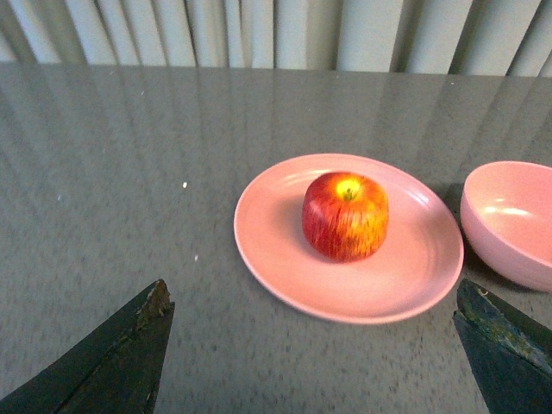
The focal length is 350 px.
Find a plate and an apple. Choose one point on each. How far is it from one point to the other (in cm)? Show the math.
Plate: pixel (390, 286), depth ≈ 28.1 cm
Apple: pixel (346, 206), depth ≈ 25.7 cm
Offset in the image plane ≈ 7.7 cm
Depth offset = 28.1 − 25.7 = 2.4 cm
Straight-line distance = √(offset in the image plane² + depth offset²) = √(7.7² + 2.4²) = 8.1 cm
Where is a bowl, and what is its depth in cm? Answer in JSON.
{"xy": [506, 194], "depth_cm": 33.4}
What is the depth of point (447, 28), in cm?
57.4
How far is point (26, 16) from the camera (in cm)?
58.0
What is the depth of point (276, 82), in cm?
59.5
